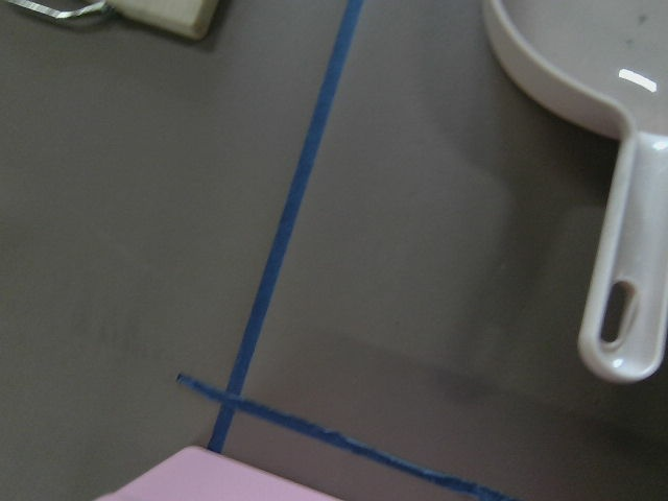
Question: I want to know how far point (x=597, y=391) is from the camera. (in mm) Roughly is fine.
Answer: Relative to the camera, point (x=597, y=391) sits at a depth of 293 mm.

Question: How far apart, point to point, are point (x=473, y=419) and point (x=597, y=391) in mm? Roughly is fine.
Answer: The direct distance between point (x=473, y=419) and point (x=597, y=391) works out to 76 mm.

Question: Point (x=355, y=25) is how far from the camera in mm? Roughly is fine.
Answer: Point (x=355, y=25) is at a depth of 313 mm.

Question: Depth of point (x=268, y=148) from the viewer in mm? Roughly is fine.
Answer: Point (x=268, y=148) is at a depth of 317 mm.

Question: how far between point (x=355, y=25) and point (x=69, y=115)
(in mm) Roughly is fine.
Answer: The straight-line distance between point (x=355, y=25) and point (x=69, y=115) is 203 mm.

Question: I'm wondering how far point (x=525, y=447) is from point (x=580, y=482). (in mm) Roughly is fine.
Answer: Straight-line distance, point (x=580, y=482) to point (x=525, y=447): 38 mm.

